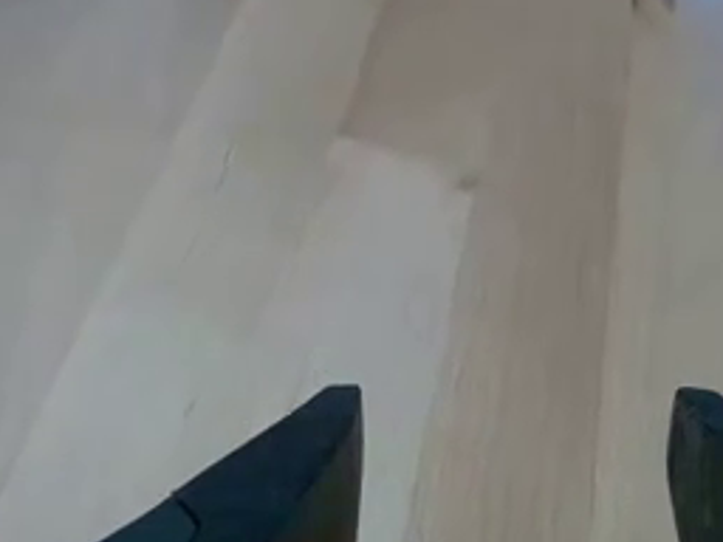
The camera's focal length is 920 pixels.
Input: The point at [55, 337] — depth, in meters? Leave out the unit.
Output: 0.244
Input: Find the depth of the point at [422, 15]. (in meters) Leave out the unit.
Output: 0.344
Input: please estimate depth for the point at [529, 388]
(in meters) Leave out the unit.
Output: 0.258
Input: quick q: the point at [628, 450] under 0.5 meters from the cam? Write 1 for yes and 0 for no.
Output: 1
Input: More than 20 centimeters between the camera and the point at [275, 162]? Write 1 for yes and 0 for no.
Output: 1
